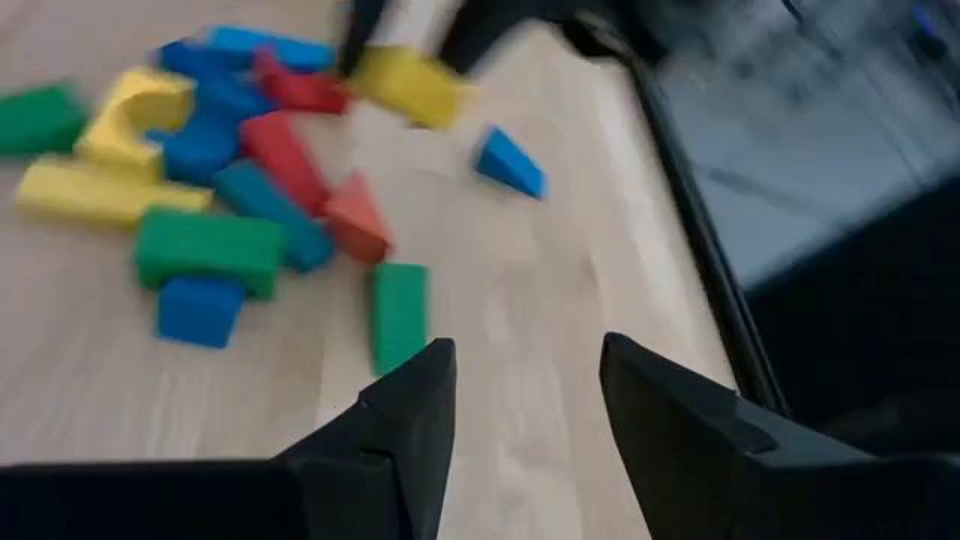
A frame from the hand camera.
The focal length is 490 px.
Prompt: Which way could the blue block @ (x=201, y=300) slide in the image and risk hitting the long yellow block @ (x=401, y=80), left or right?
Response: right

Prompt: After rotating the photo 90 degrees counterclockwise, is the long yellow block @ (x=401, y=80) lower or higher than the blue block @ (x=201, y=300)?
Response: higher

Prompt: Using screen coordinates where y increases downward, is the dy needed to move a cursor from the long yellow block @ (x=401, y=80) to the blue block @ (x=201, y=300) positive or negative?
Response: positive

